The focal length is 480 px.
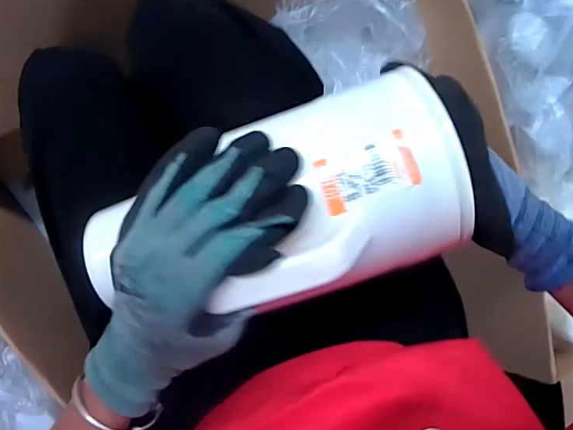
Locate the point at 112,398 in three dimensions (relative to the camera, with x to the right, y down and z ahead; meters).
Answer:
(-0.102, 0.116, 0.265)

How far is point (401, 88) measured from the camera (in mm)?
279

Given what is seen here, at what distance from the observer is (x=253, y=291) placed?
0.798ft

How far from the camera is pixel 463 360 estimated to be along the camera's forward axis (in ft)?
1.28

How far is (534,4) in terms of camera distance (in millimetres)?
561

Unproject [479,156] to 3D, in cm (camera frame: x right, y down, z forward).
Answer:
(11.4, -3.1, 26.5)

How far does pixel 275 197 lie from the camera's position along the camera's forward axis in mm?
254

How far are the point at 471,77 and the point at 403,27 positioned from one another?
109mm

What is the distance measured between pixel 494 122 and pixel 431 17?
0.16m

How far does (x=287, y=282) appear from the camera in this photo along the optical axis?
0.24 m

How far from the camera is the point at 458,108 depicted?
0.867 ft

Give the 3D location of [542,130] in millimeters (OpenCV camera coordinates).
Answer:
(340, -98, 561)

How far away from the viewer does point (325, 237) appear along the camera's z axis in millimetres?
252

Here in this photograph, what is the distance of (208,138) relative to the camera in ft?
0.87
